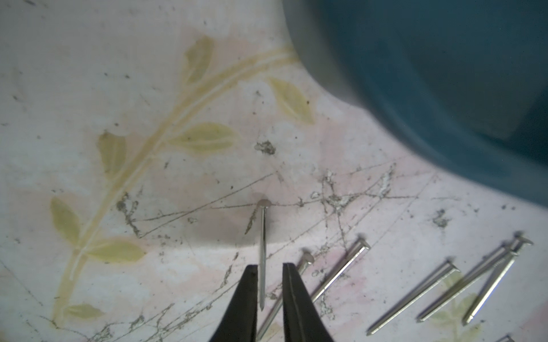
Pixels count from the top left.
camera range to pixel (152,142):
9 centimeters
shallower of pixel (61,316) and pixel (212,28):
pixel (212,28)
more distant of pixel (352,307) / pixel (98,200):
pixel (352,307)
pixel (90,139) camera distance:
9 centimeters
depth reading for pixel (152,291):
12 centimeters
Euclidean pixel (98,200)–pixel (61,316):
8 centimeters
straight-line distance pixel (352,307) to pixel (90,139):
18 centimeters
